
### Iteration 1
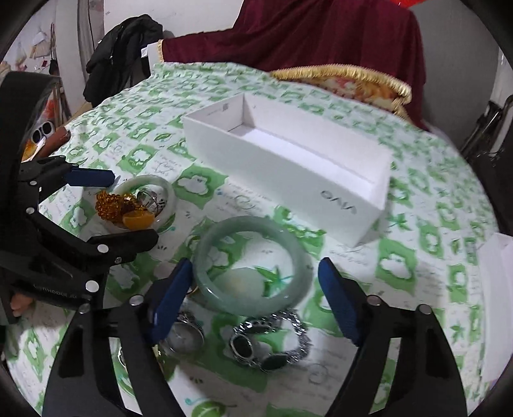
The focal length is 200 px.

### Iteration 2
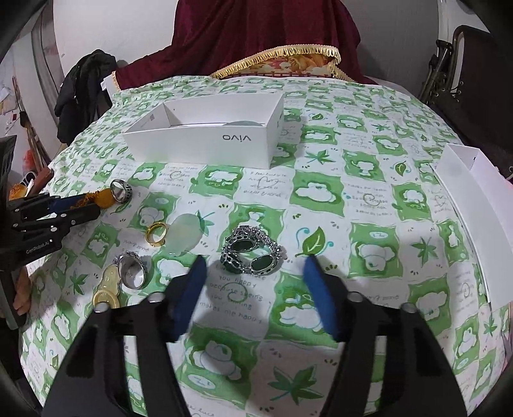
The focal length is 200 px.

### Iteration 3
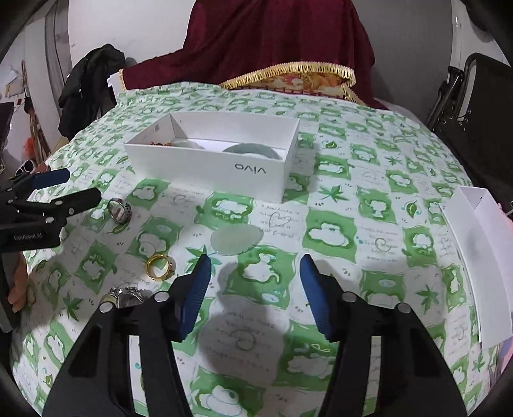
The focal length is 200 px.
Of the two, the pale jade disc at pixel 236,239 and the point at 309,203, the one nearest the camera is the pale jade disc at pixel 236,239.
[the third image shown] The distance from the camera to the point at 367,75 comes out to 13 inches.
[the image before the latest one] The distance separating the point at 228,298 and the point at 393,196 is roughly 6 inches.
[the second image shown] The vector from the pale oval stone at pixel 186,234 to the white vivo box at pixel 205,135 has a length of 4 inches.
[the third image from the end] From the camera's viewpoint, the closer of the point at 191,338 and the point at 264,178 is the point at 191,338.
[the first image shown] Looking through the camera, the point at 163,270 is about 5 inches away.
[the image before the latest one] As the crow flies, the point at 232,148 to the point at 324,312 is 6 inches.
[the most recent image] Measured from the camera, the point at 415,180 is 8 inches away.
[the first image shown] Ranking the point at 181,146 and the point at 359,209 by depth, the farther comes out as the point at 181,146.
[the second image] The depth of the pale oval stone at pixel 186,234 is 6 inches.
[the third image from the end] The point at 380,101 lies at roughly 14 inches from the camera.
